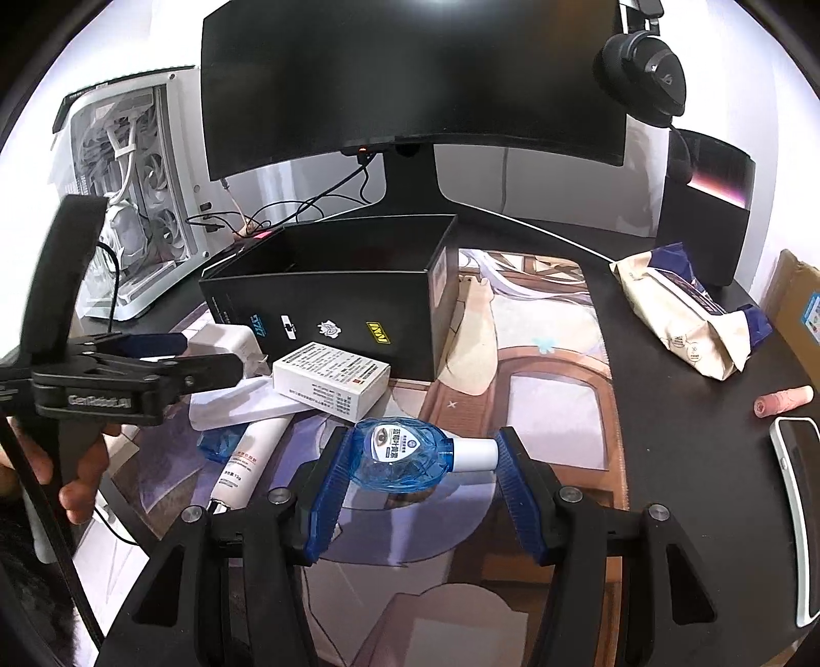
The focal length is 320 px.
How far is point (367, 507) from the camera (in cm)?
13.2
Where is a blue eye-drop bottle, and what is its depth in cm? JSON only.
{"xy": [400, 454], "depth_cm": 10.7}
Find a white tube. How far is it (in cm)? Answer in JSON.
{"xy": [240, 475], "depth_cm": 12.7}
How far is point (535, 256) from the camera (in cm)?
34.0
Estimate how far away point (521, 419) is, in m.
0.17
